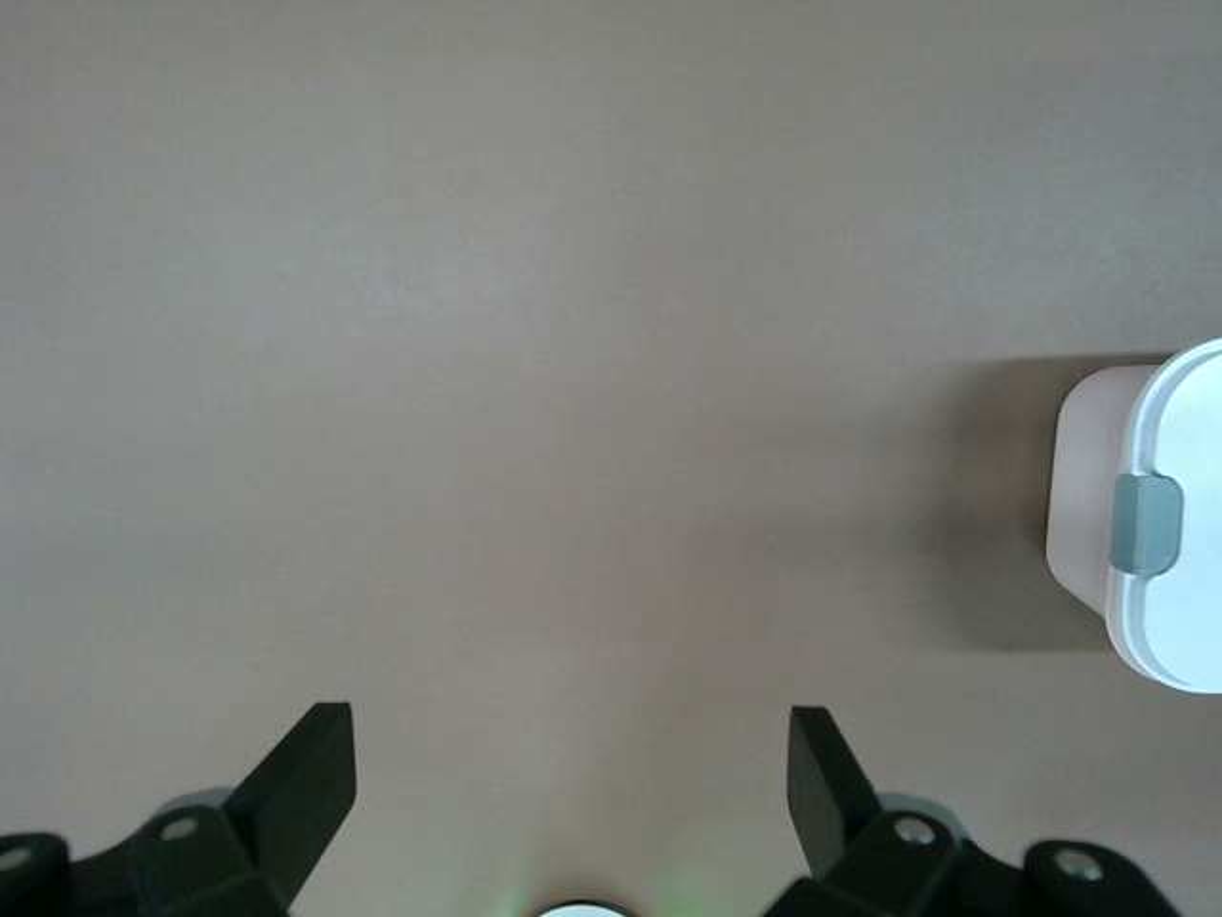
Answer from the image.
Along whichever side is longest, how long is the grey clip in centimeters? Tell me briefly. Measured end to end, the grey clip is approximately 6.8 centimetres.
